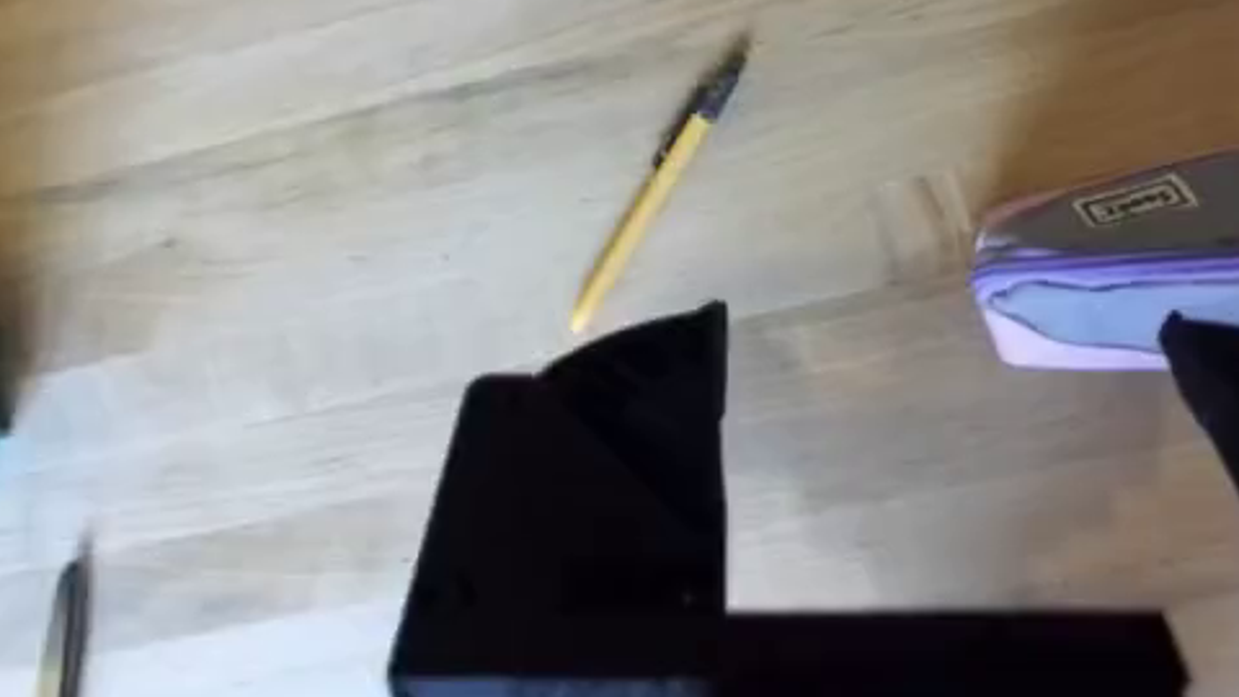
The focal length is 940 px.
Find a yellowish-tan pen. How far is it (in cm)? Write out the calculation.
Location: (677, 151)
Endpoints: (571, 320), (745, 43)
Size in pixels = sqrt((745 - 571)^2 + (320 - 43)^2) = 327 px
Actual size ≈ 15.3 cm
Depth = focal length * actual size / size in pixels = 940 * 15.3 / 327 = 44.0 cm
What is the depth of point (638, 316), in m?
0.435
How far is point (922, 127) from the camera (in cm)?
42.6
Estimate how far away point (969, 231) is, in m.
0.420
